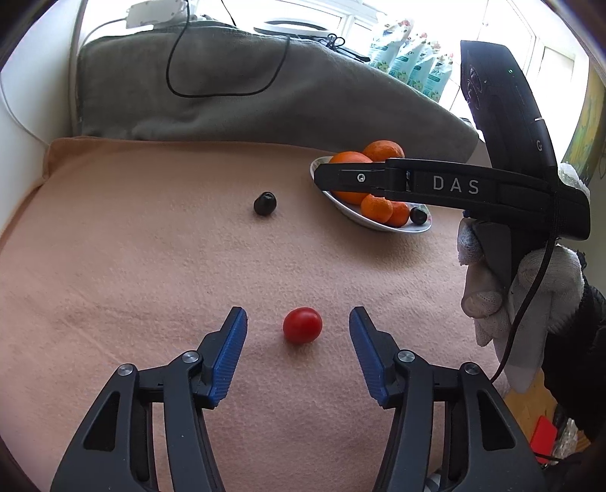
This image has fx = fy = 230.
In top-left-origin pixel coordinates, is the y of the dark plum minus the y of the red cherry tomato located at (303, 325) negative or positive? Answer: negative
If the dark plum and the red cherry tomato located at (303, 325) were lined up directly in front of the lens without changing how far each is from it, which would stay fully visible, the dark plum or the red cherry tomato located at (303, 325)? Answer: the red cherry tomato
